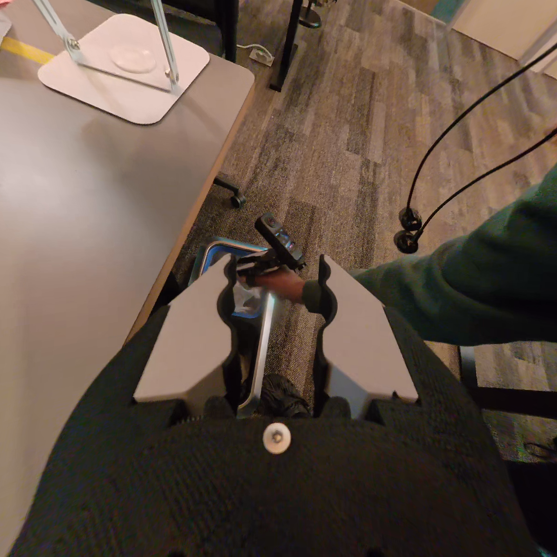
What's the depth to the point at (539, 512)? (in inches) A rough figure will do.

10 in

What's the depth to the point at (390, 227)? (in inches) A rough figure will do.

52 in

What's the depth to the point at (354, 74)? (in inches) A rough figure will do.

71 in

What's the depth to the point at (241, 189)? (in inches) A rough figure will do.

46 in

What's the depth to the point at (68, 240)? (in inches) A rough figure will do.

10 in

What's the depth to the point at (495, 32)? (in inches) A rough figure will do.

100 in

